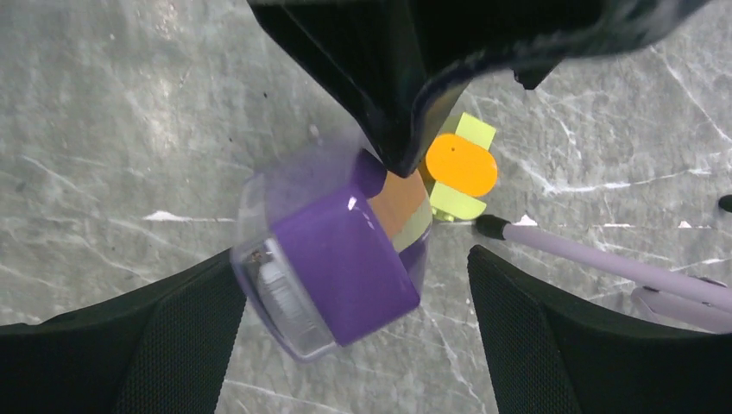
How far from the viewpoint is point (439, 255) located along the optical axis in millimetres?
322

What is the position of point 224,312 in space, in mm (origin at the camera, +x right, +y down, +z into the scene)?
(-48, 35, 121)

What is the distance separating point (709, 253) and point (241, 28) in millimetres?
515

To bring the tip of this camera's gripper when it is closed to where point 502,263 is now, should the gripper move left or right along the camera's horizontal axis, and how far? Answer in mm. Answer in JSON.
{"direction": "right", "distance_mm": 47}

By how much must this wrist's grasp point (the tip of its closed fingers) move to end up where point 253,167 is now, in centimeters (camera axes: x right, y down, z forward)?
(-8.4, -4.7, 13.1)

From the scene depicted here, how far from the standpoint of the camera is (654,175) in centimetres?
38.0

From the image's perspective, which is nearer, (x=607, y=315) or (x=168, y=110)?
(x=607, y=315)

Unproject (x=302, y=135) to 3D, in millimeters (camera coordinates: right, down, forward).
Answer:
(-54, -54, 289)

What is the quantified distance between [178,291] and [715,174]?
0.523 metres

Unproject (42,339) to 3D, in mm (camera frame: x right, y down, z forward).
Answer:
(-50, 20, 56)

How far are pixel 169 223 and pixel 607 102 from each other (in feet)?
1.319

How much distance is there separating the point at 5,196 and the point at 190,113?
0.415 feet

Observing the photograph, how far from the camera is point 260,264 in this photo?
3.76 inches

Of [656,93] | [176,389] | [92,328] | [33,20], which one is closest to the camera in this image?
[92,328]

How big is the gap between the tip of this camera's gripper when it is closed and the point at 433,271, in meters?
0.186

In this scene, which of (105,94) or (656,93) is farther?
(656,93)

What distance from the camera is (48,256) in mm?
249

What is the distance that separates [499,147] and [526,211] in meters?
0.065

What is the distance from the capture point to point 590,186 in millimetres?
360

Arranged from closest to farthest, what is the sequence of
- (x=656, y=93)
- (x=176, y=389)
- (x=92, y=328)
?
(x=92, y=328)
(x=176, y=389)
(x=656, y=93)

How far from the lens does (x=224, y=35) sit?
271 mm

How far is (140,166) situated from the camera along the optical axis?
0.261m

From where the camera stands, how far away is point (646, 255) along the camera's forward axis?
15.02 inches

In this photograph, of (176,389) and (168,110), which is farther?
(168,110)

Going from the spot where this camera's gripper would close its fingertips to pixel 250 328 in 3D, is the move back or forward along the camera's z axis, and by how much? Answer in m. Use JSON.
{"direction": "forward", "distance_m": 0.135}

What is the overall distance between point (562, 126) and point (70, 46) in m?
0.394

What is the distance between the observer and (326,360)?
0.300 m
